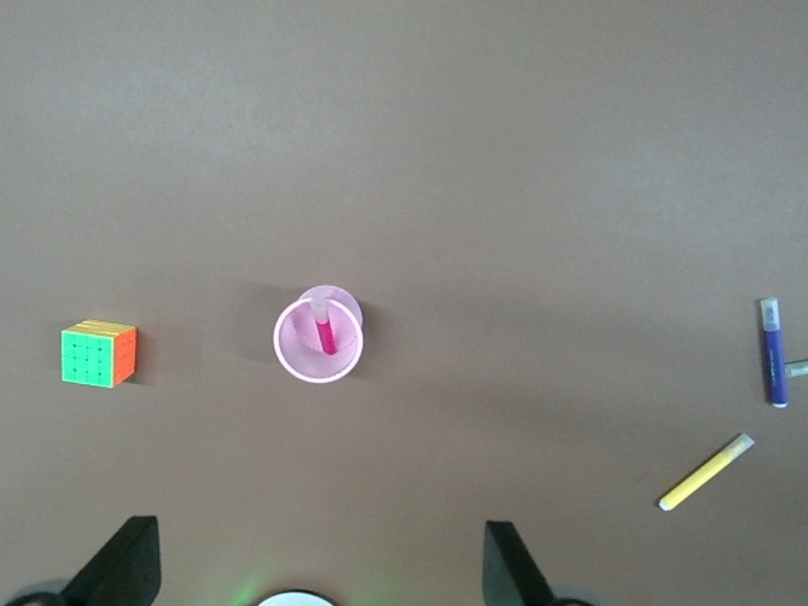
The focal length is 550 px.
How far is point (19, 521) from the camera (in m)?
0.745
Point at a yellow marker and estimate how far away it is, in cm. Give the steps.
Location: (743, 443)
Opposite edges: (662, 507), (750, 436)
Span in the image = sqrt((750 - 662)**2 + (507 - 436)**2) = 113 px
Physical span ~ 13.3 cm
Distance from the camera = focal length * physical span / span in the image = 550 * 13.3 / 113 = 64.7 cm
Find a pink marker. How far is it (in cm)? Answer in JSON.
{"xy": [319, 305], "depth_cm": 58.4}
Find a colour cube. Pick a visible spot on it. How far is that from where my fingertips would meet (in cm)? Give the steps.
Where the fingertips would meet: pixel (321, 554), depth ~ 16.4 cm
Colour cube: pixel (98, 347), depth ~ 61.4 cm
Forward = object depth - fingertip depth = 61.4 - 16.4 = 45.0 cm
Right of the fingertips ~ -27.8 cm
Down from the fingertips ~ -6.0 cm
Straight-line distance = sqrt(forward**2 + right**2 + down**2) = sqrt(45.0**2 + (-27.8)**2 + (-6.0)**2) = 53.2 cm
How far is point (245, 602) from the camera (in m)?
0.761
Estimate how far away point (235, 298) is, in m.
0.653
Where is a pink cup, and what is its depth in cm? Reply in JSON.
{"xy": [298, 346], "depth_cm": 62.9}
